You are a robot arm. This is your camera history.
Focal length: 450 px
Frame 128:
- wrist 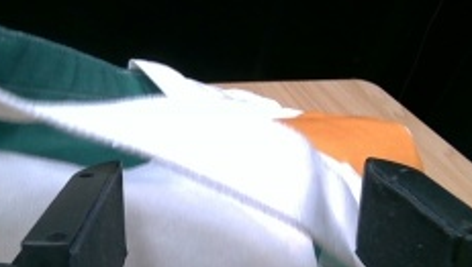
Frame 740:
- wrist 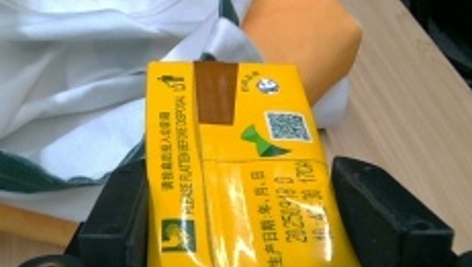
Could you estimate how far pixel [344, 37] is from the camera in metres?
0.3
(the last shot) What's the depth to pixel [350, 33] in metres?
0.3
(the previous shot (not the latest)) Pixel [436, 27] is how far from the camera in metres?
1.3
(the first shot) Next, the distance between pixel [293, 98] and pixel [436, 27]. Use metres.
1.0
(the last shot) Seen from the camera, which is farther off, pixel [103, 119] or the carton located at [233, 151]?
pixel [103, 119]
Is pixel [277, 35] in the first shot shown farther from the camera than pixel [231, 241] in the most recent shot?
yep
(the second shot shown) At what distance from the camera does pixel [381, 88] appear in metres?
0.5
